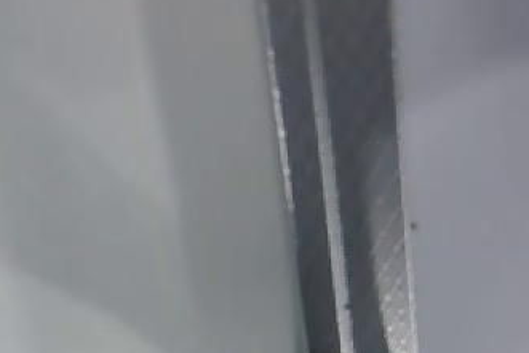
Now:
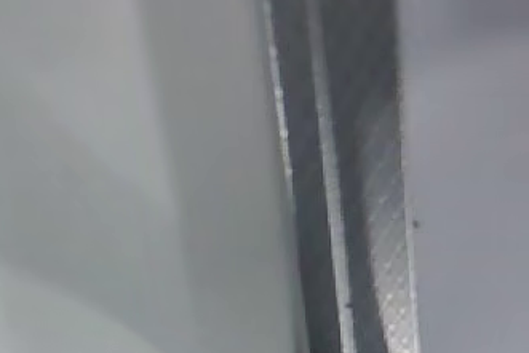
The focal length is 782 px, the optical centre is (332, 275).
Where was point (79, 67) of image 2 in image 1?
[102, 120]
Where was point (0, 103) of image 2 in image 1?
[27, 153]
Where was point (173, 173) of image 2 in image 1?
[189, 218]
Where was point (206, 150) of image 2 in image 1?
[221, 197]
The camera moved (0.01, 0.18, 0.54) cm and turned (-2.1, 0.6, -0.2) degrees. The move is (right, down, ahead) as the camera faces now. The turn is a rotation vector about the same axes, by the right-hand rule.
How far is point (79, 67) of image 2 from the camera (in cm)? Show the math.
In image 1: (102, 120)
Lens distortion: small
Without the rotation = (102, 120) rotated by (2.1, -0.6, 0.2) degrees = (92, 89)
Shift in y = 89 - 67 = 22 px
Pixels from centre = 89 - 275 = -186 px
Depth = (focal length × move down - pixels from centre × move ahead) / shift = (782 × 0.18 - (-186) × 0.54) / 22 = (140.76 - (-100.44)) / 22 = 241.2 / 22 = 11.0 cm
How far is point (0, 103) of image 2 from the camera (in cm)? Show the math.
In image 1: (27, 153)
Lens distortion: small
Without the rotation = (27, 153) rotated by (2.1, -0.6, 0.2) degrees = (16, 122)
Shift in y = 122 - 103 = 19 px
Pixels from centre = 122 - 275 = -153 px
Depth = (focal length × move down - pixels from centre × move ahead) / shift = (782 × 0.18 - (-153) × 0.54) / 19 = (140.76 - (-82.62)) / 19 = 223.38 / 19 = 11.8 cm
